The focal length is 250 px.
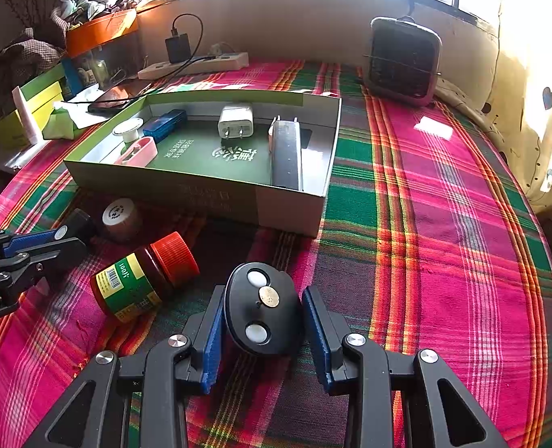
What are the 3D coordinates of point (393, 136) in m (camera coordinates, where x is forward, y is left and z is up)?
(0.242, -0.130, 0.097)

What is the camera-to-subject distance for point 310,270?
0.460 feet

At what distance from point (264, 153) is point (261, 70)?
30.9 centimetres

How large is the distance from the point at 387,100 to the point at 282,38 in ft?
1.02

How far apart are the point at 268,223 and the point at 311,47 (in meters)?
0.50

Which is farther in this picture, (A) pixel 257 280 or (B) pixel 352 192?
(B) pixel 352 192

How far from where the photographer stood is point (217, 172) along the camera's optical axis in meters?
0.20

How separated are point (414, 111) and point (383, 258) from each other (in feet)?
0.92

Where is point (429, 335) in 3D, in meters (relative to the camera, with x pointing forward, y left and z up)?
(0.109, -0.087, -0.061)

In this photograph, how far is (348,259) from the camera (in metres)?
0.14

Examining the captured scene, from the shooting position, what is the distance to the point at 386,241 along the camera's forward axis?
0.497 feet

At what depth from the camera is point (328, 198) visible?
17.7 centimetres

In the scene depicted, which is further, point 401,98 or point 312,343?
point 401,98

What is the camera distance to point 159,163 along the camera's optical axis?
0.21 m

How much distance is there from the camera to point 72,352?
98 millimetres

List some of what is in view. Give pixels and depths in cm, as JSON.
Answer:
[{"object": "plaid cloth", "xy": [447, 242], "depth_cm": 14.9}, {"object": "small white round tub", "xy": [119, 216], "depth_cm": 14.5}, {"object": "red-capped jar", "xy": [144, 279], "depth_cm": 10.6}, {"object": "small heater", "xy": [402, 61], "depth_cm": 27.0}, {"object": "green box", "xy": [204, 198], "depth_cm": 15.4}]

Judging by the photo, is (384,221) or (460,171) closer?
(384,221)

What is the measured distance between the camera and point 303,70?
1.351ft
